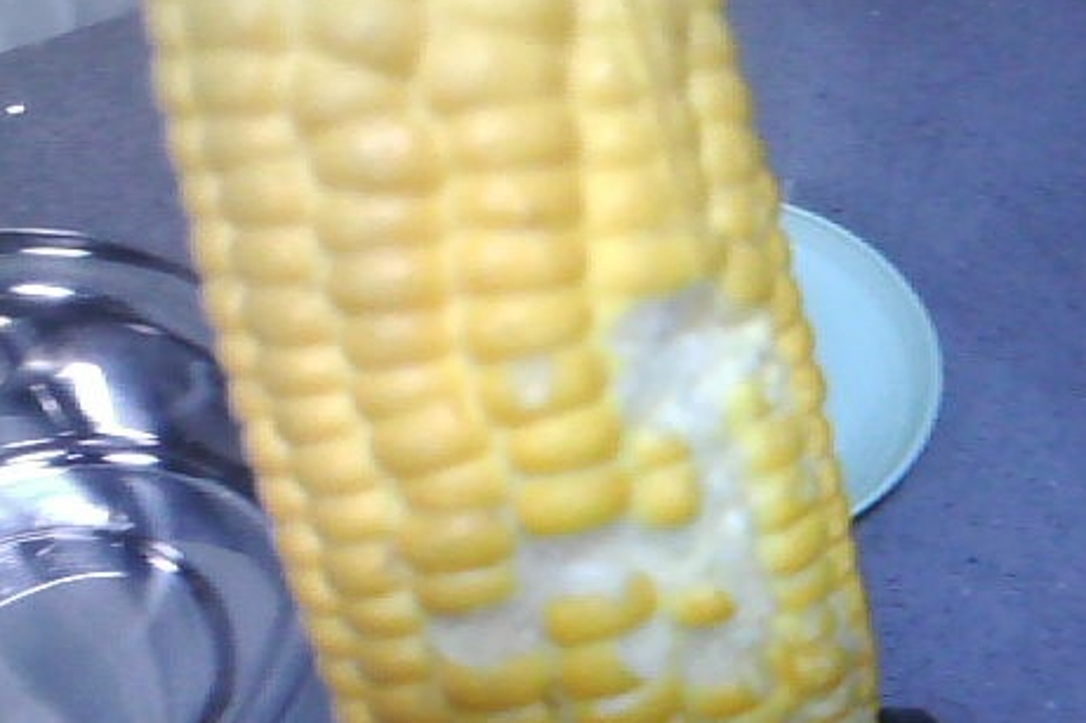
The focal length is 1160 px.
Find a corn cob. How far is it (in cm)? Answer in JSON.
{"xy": [495, 260], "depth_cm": 7.5}
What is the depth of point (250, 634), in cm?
39.7
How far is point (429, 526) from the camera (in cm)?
7.8
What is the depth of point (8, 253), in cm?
36.2
